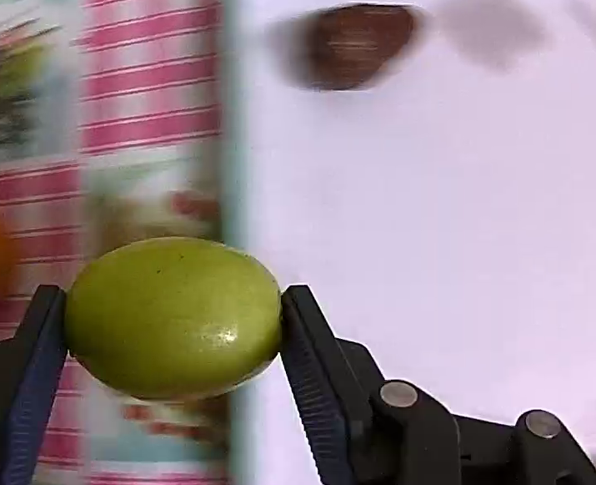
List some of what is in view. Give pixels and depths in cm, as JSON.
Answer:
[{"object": "white tray", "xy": [505, 228], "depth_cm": 18.6}, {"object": "green fruit", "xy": [173, 317], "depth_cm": 9.9}]

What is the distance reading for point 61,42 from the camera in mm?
210

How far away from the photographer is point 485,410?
17.0 centimetres

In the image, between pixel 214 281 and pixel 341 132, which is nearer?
pixel 214 281

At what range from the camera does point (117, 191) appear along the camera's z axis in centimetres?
19.1

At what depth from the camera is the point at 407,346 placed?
0.18 meters

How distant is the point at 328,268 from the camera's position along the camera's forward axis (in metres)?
0.18

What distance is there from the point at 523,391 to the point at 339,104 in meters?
0.13

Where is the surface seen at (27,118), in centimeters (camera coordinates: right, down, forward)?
(-11.9, -5.4, 20.0)

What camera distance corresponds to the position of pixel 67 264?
7.25 inches

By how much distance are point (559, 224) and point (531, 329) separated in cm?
4.2

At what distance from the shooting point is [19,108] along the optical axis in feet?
0.66

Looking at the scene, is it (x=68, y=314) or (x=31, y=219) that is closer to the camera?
(x=68, y=314)

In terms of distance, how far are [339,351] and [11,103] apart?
193mm

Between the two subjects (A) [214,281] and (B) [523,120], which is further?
(B) [523,120]

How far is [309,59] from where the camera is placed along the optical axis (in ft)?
0.60

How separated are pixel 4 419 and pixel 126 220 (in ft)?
0.42

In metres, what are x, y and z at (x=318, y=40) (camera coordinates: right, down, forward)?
(0.010, -0.072, 0.176)
